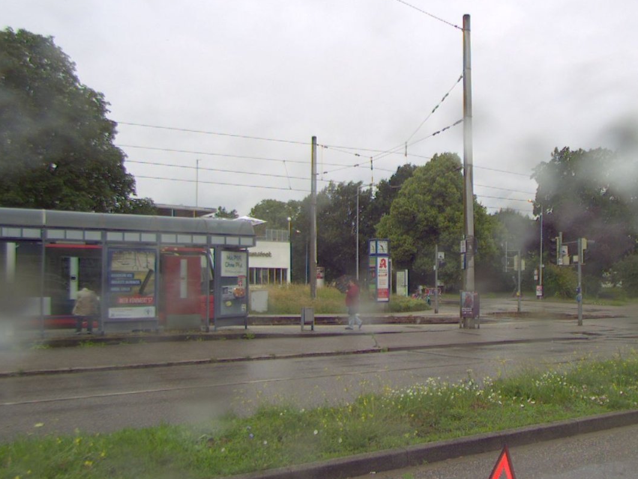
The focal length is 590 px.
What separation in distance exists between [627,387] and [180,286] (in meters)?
12.3

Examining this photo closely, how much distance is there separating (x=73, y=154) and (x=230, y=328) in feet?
123

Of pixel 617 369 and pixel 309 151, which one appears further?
pixel 309 151

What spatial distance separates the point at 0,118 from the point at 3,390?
1277 inches

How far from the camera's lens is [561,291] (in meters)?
52.2

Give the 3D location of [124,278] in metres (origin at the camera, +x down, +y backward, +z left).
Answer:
(0.98, -15.70, 4.90)

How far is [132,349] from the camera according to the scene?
13.6m

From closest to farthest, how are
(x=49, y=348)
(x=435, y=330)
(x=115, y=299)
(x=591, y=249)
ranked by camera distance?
(x=49, y=348) < (x=115, y=299) < (x=435, y=330) < (x=591, y=249)

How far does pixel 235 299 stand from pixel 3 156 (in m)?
30.7

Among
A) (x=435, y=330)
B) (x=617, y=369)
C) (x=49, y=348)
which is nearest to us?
(x=617, y=369)

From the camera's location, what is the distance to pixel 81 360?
12327mm

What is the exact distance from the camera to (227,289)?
17120mm

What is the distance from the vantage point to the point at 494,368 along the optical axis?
732 centimetres

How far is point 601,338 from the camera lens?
7.42m

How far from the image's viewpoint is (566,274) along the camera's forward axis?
52.6 m

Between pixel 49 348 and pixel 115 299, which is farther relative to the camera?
pixel 115 299

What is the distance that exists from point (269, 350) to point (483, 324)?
919 centimetres

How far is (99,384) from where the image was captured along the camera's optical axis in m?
15.2

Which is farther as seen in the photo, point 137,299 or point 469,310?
point 469,310

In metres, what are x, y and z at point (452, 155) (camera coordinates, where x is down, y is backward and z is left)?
(-9.45, -68.87, -15.72)

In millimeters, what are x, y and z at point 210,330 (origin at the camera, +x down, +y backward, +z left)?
(2364, -16270, 2870)

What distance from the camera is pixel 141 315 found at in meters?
15.8

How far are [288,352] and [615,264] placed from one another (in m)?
45.9
